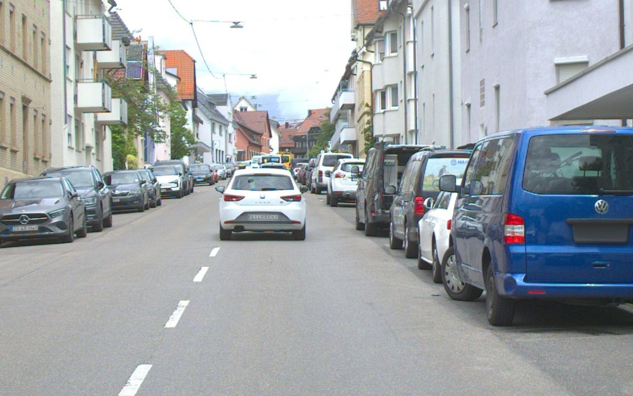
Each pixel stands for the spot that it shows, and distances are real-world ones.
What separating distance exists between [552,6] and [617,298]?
84.4ft

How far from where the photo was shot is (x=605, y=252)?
51.7 feet

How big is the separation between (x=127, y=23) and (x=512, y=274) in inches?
2404

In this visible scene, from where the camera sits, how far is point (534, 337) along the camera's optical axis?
618 inches

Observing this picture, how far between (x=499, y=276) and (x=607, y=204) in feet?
5.40

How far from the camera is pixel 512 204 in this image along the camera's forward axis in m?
16.0

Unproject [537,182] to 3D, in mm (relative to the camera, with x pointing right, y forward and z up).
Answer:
(2066, 15839, 144)

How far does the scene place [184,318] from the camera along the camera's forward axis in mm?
17375

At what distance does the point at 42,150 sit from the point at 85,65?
1415cm

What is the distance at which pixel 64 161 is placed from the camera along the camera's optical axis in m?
64.7

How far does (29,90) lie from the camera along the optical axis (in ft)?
185

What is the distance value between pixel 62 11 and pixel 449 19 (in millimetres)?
15025

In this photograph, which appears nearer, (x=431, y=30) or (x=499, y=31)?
(x=499, y=31)

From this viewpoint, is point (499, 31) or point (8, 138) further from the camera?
point (8, 138)

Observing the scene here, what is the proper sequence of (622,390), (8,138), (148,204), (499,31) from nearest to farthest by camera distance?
(622,390), (499,31), (8,138), (148,204)

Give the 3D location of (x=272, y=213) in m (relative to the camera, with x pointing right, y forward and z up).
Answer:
(-0.85, 32.91, -0.29)

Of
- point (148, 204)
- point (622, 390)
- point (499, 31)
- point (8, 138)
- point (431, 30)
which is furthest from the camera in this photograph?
point (431, 30)

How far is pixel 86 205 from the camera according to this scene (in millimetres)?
36455

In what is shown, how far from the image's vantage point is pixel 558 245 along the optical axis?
15.8m

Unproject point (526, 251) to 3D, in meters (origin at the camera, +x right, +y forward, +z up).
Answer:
(1.96, 15.83, -0.49)

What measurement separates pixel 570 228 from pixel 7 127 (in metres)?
38.5

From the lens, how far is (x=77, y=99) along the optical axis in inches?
2758
